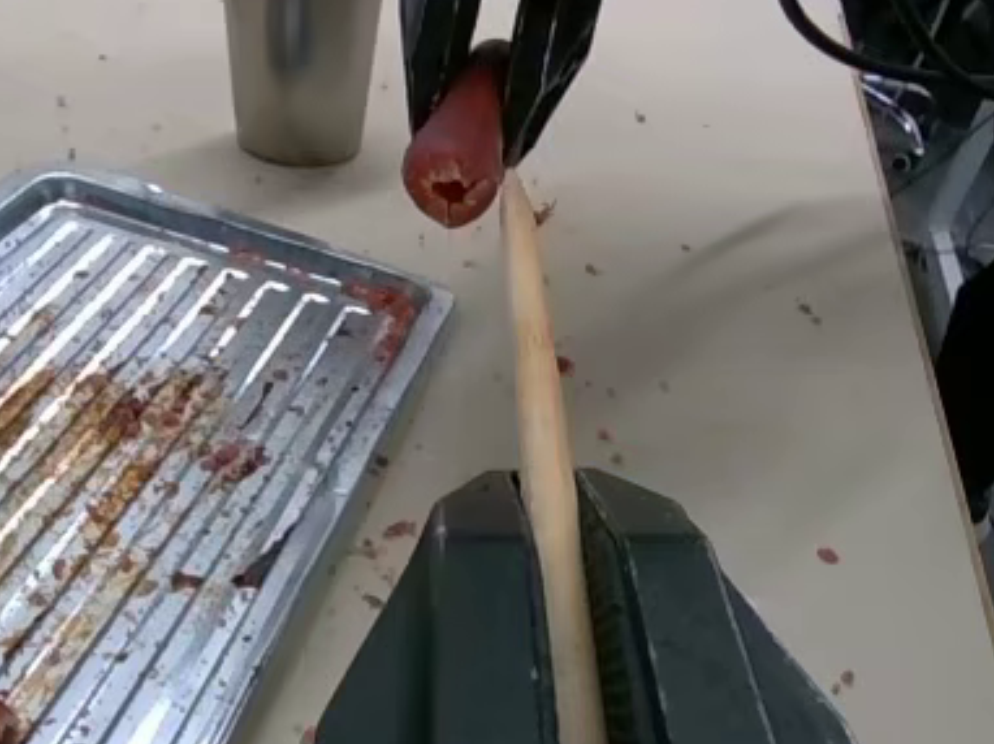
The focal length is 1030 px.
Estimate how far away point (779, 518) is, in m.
0.257
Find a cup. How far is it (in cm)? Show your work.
Position in the image: (300, 19)
Edges: (223, 17), (375, 38)
Apparent size = √((375 - 223)² + (38 - 17)²) = 153 px
True size ≈ 5.3 cm
Depth = focal length · true size / apparent size = 1030 · 5.3 / 153 = 35.7 cm
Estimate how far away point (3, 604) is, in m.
0.202
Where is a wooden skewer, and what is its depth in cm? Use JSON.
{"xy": [545, 492], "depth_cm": 9.0}
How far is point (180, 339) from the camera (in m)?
0.275
